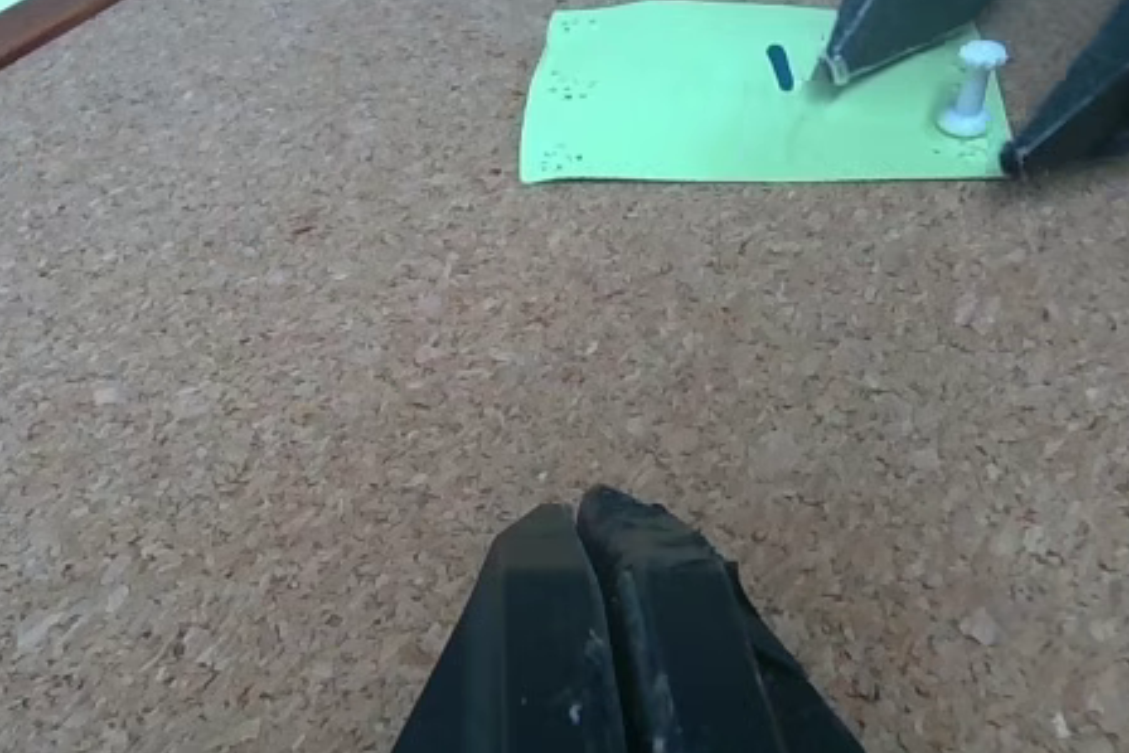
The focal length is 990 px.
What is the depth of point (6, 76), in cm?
19.8
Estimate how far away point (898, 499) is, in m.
0.109
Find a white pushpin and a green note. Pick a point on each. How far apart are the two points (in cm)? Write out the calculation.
White pushpin: at (963, 117), depth: about 15.0 cm
Green note: at (648, 89), depth: about 16.7 cm
Offset in the image plane: about 4.7 cm
Depth offset = 16.7 - 15.0 = 1.7 cm
Total distance = sqrt(offset in the image plane^2 + depth offset^2) = sqrt(4.7^2 + 1.7^2) = 5.0 cm
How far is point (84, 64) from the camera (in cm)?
19.7
